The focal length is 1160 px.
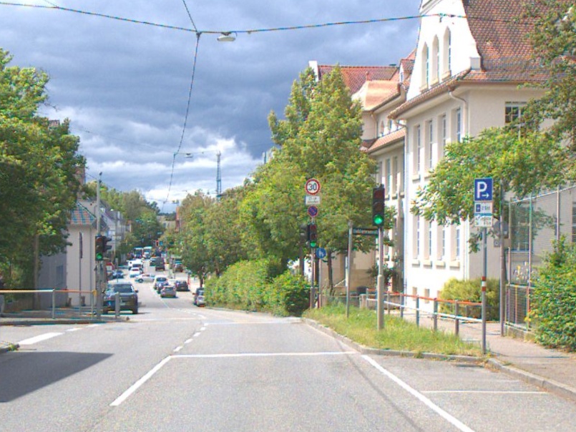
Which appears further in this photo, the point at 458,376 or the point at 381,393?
the point at 458,376

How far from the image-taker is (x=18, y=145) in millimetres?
43764

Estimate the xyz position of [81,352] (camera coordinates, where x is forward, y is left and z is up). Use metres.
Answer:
(26.76, 4.85, -3.06)

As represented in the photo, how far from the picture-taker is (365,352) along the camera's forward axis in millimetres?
23733

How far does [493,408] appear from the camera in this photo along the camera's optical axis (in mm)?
14526

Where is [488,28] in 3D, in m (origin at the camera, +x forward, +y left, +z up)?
(51.07, -8.68, 7.77)

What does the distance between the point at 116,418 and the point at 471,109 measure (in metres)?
37.3

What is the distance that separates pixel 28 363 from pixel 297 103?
5335 centimetres

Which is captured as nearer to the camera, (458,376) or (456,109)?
(458,376)

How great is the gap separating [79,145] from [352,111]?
20.2m

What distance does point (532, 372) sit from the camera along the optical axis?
18606 mm

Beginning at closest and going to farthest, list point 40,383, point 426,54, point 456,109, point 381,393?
point 381,393 → point 40,383 → point 456,109 → point 426,54

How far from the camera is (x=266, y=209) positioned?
156 feet

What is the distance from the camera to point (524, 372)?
61.4ft

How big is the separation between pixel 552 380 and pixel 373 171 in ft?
197

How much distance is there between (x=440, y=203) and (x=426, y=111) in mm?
18445

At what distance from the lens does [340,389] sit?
17053 mm

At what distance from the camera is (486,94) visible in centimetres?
4876

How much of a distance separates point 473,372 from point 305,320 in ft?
65.0

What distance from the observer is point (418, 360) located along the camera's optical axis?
73.7 feet

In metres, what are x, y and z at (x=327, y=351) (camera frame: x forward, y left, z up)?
(25.39, -0.86, -2.85)

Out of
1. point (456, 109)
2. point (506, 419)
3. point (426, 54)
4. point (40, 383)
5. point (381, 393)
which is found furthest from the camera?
point (426, 54)
